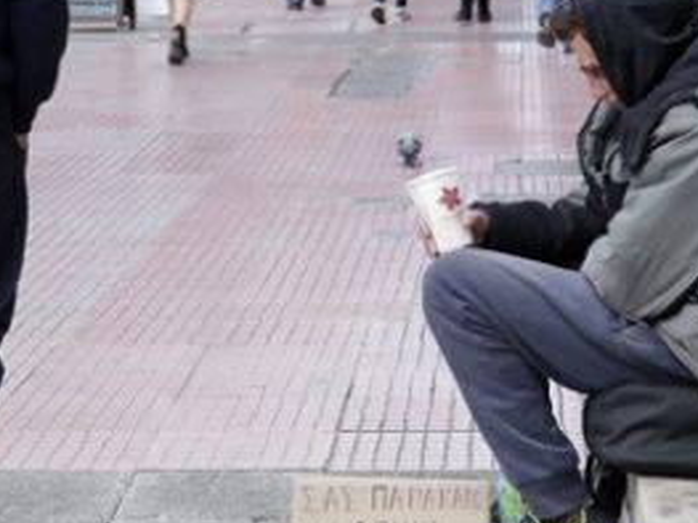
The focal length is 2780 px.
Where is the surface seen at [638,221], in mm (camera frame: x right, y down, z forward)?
(544, -75, 5247)

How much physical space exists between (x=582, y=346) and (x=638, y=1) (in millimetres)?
670

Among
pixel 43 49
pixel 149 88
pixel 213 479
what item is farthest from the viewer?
pixel 149 88

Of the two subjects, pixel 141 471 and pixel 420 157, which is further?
pixel 420 157

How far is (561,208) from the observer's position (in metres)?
5.84

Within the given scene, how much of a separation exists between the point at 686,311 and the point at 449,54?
11.8m

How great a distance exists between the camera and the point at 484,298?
5.38 m

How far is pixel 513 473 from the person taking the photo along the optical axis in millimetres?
5346

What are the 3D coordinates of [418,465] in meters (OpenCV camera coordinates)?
(0.16, 0.48, 6.55)

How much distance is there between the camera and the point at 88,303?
8.77m

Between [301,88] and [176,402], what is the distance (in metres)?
8.06

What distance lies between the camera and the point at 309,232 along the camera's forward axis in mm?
10153

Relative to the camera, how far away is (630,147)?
531 centimetres

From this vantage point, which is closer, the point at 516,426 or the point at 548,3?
the point at 516,426

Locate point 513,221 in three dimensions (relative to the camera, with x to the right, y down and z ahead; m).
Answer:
(0.34, -0.08, 5.78)

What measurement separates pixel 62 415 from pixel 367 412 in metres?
0.79

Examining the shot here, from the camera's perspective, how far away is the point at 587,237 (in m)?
5.81

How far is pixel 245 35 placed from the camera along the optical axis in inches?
738

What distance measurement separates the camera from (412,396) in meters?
7.29

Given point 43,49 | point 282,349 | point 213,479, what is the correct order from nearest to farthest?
point 43,49 → point 213,479 → point 282,349

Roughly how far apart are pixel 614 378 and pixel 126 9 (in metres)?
13.9

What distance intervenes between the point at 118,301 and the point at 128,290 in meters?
0.19

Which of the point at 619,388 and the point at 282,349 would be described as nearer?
the point at 619,388
